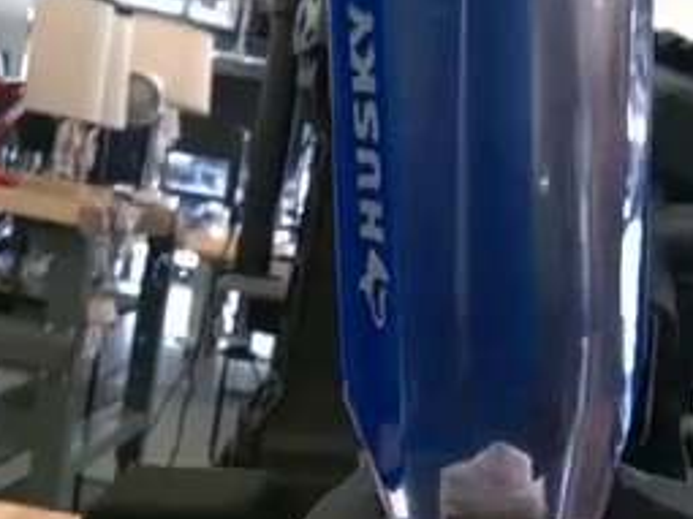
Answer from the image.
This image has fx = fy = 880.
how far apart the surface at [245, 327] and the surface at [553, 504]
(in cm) 106.2 cm
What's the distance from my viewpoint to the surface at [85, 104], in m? 2.029 m
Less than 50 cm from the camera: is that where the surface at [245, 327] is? No
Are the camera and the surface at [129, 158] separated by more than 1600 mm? Yes
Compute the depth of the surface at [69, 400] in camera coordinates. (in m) 2.193 m
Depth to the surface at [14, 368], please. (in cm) 214.8 cm
